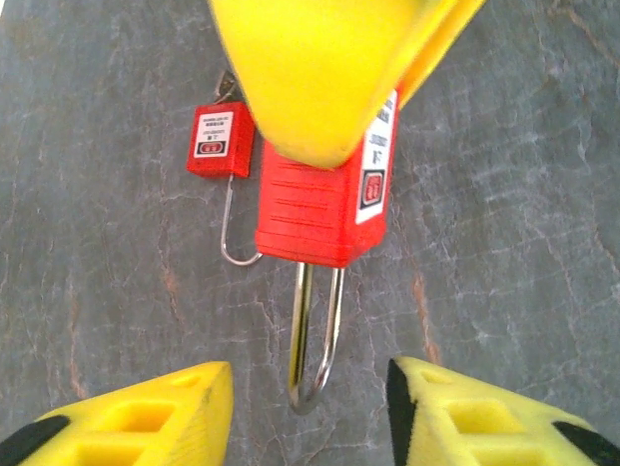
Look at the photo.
What is the direct line distance between the spot at [429, 106] and the spot at [111, 431] in mm?
Answer: Approximately 213 millimeters.
What distance separates the spot at [455, 357] from the camera in mm?
Answer: Approximately 192 millimeters.
Measure the straight-line distance from the spot at [147, 399] to the spot at [455, 357]. (Unit: mm)
Answer: Approximately 159 millimeters.
